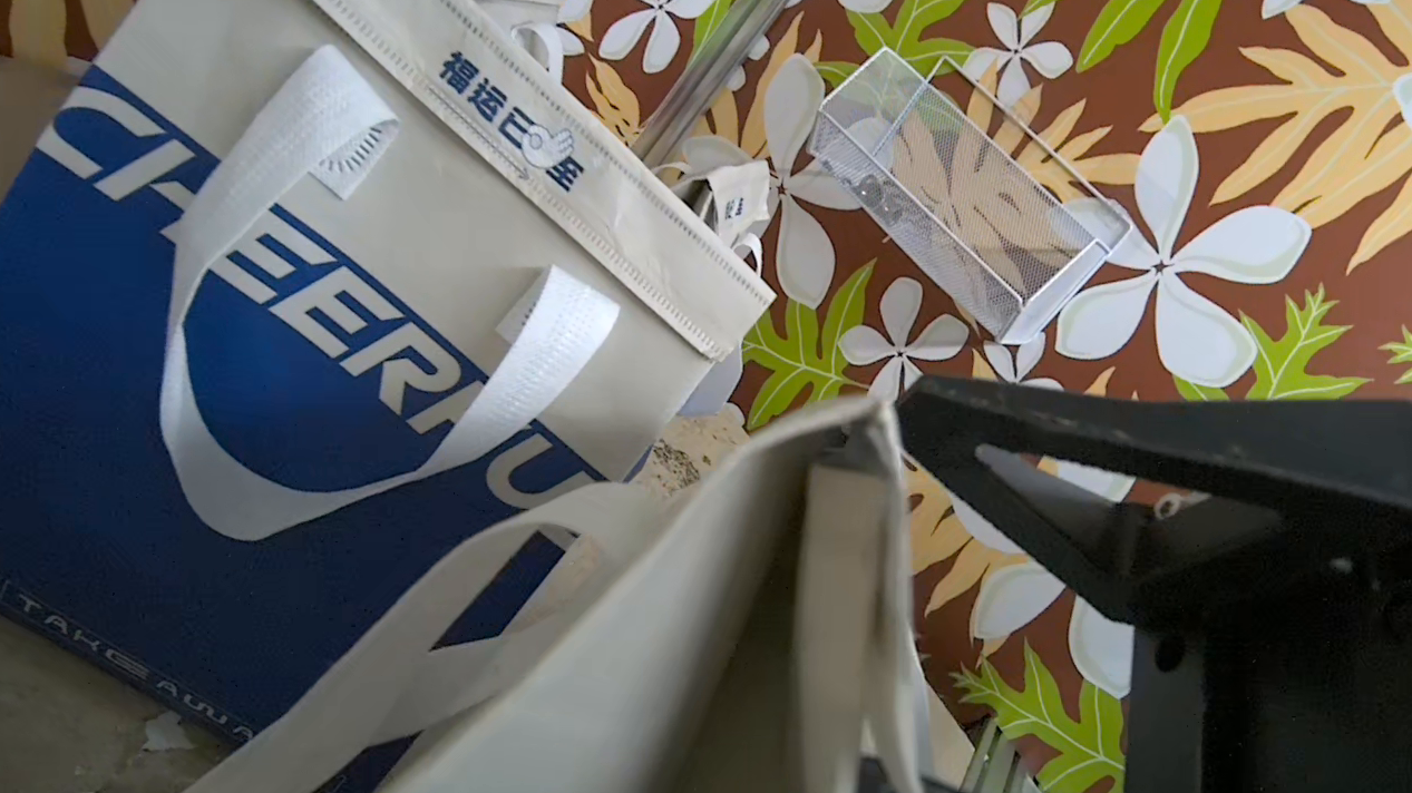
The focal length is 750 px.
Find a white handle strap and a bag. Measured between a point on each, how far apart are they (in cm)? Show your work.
White handle strap: pixel (322, 130), depth ≈ 22.0 cm
Bag: pixel (247, 377), depth ≈ 25.5 cm
Difference across the image ≈ 8.1 cm
Depth difference = 25.5 − 22.0 = 3.5 cm
Total distance = √(difference across the image² + depth difference²) = √(8.1² + 3.5²) = 8.8 cm
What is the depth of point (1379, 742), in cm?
10.7
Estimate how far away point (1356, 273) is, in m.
0.645
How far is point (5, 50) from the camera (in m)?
0.459
